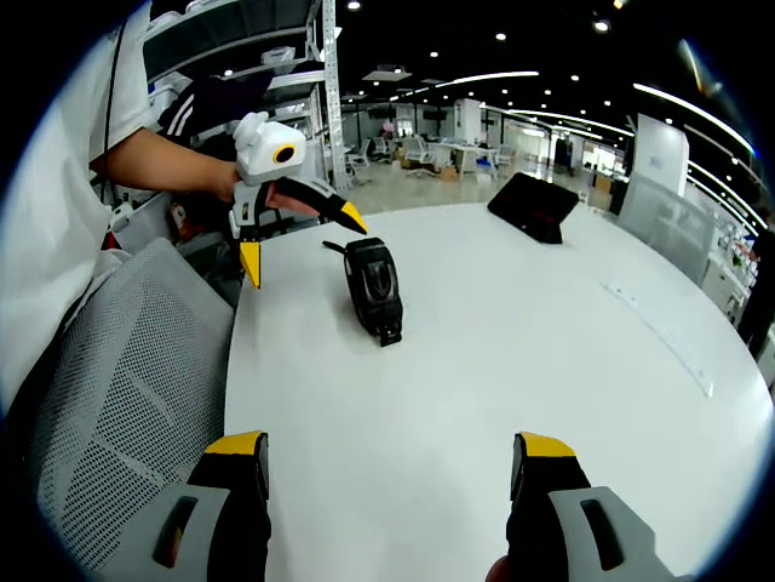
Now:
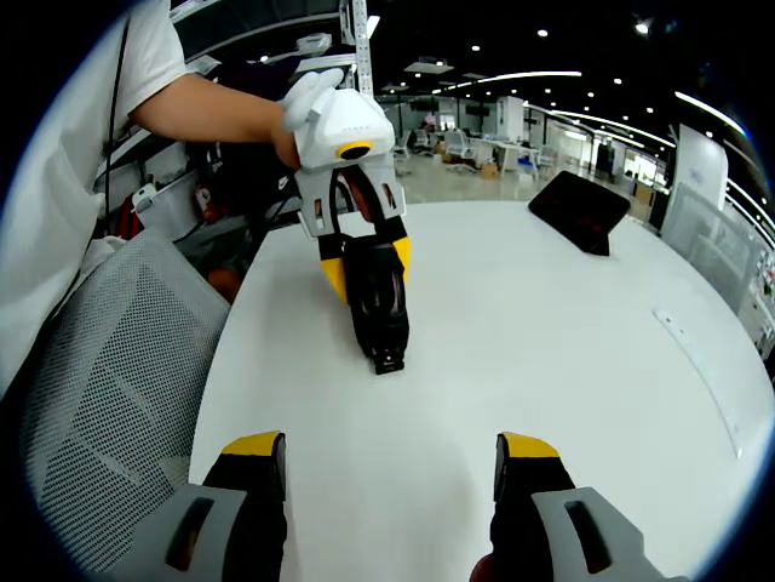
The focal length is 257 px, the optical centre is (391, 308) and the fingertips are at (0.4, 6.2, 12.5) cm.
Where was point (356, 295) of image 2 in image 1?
[362, 285]
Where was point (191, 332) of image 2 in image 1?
[202, 336]
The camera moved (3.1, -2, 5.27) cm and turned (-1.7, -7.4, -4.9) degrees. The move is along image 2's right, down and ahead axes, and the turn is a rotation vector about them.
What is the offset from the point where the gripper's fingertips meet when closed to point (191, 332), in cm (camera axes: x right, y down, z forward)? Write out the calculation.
Same point in image 1: (202, 336)
Lens distortion: too large to triangulate
Depth ≈ 23.3 cm
Right of the camera ≈ -23.2 cm
Down from the camera ≈ 2.8 cm
From the fingertips = (right, down, depth) − fingertips = (-23.2, 2.8, 23.3) − (0.4, 6.2, 12.5) = (-23.6, -3.4, 10.8) cm
Between the fingers? no
